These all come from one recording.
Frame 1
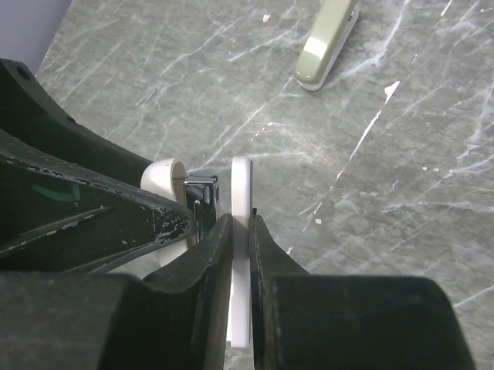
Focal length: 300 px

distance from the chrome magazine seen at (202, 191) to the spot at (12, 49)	54 centimetres
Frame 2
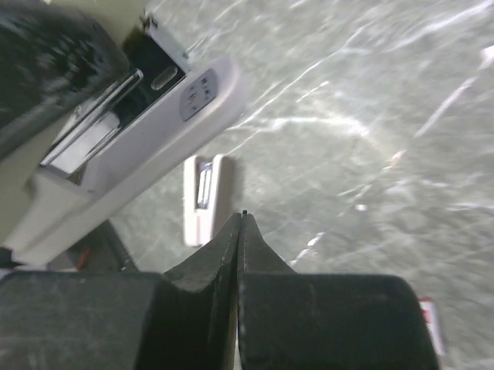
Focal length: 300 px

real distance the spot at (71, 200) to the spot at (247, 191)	24 centimetres
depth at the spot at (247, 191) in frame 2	33 centimetres
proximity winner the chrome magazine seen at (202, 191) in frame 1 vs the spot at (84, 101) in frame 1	The chrome magazine seen at (202, 191) in frame 1
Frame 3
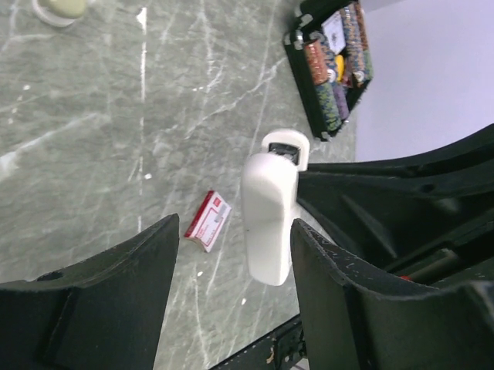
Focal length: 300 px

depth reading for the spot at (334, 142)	67 centimetres
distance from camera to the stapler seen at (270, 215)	17 centimetres
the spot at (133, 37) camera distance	30 centimetres
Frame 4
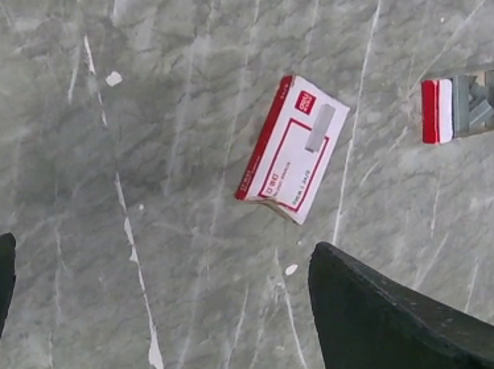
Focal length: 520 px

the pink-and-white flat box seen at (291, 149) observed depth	27 centimetres
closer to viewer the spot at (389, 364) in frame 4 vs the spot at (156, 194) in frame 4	The spot at (389, 364) in frame 4
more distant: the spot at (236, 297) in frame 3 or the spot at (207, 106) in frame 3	The spot at (236, 297) in frame 3
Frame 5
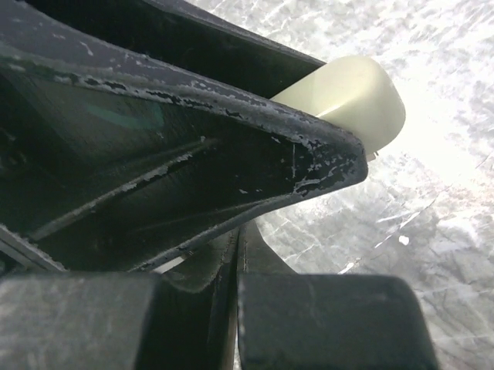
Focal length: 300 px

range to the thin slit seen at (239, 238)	11 centimetres
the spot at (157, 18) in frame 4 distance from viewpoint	23 centimetres
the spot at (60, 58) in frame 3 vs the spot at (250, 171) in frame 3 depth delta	10 centimetres
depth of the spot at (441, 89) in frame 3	68 centimetres
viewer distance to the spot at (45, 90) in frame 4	21 centimetres
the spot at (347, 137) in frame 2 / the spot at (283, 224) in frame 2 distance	11 centimetres
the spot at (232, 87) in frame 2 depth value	9 centimetres
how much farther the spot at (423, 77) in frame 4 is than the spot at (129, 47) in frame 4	9 centimetres
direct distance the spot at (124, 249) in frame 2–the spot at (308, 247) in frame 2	26 centimetres
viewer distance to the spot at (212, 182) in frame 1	15 centimetres
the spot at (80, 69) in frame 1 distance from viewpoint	47 centimetres
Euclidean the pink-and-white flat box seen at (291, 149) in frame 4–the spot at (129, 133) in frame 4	8 centimetres
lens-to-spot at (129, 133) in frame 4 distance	23 centimetres
